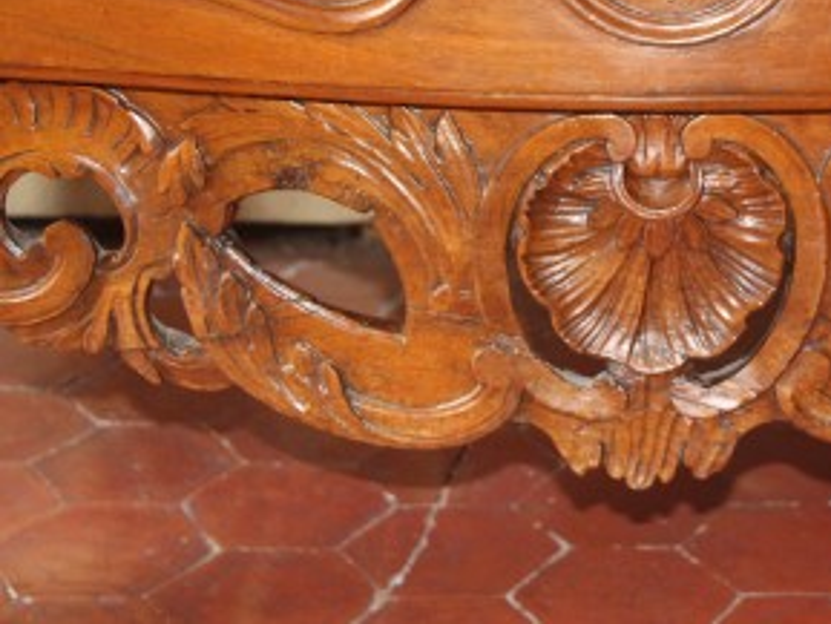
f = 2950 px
Q: How wide is the carved shell motif from the gripper's point of view?
A: approximately 0.4 feet
Q: nearer the camera? the hexagonal floor tile at (x=280, y=513) or the carved shell motif
A: the carved shell motif
